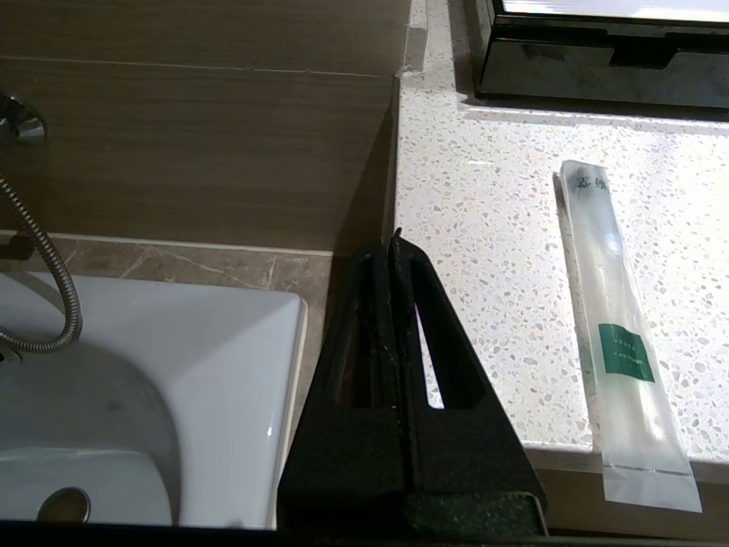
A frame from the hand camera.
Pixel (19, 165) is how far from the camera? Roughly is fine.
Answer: About 53 centimetres from the camera.
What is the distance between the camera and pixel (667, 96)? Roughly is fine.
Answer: 38 centimetres.
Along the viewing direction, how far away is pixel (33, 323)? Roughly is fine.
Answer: It's about 52 centimetres away.
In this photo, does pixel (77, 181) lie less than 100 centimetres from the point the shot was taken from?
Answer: yes
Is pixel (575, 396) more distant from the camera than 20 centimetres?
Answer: yes
